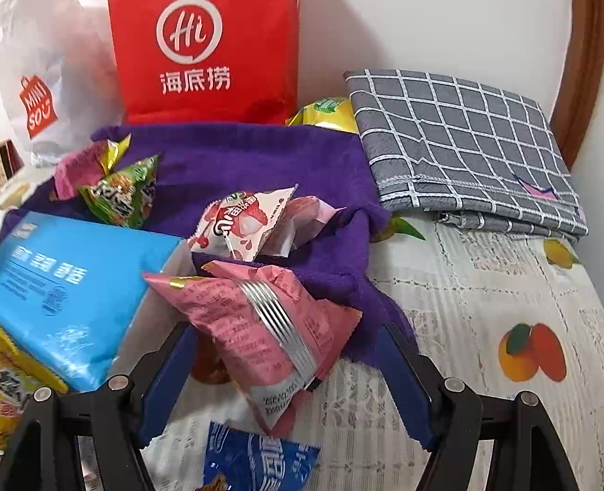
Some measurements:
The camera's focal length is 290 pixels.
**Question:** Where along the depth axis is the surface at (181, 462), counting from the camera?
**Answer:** Estimated at 10.0 centimetres.

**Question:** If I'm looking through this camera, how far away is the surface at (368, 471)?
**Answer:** The depth is 10.3 centimetres.

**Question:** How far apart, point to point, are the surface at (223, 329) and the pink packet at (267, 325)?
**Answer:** Roughly 2.0 centimetres.

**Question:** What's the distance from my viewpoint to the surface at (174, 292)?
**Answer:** Approximately 10.5 centimetres.

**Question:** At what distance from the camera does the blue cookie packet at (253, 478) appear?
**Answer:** 9.5 centimetres.

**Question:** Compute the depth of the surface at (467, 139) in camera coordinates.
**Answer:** 28.7 centimetres.

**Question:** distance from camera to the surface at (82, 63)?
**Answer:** Somewhere near 23.9 centimetres.

